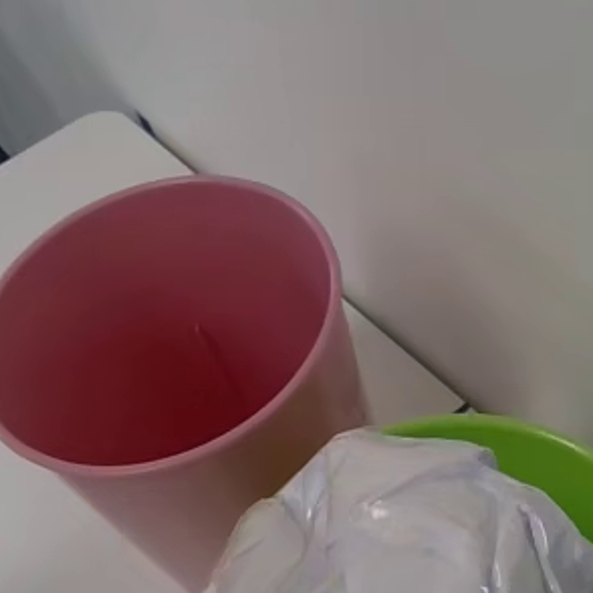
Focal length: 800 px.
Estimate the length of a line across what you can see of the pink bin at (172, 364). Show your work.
Actual size ~ 15.8 cm
Edges: (59, 474), (312, 216)
Apparent size = sqrt((312 - 59)**2 + (474 - 216)**2) = 361 px
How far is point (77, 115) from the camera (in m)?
1.000
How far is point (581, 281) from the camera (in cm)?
37.5
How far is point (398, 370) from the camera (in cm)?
58.8
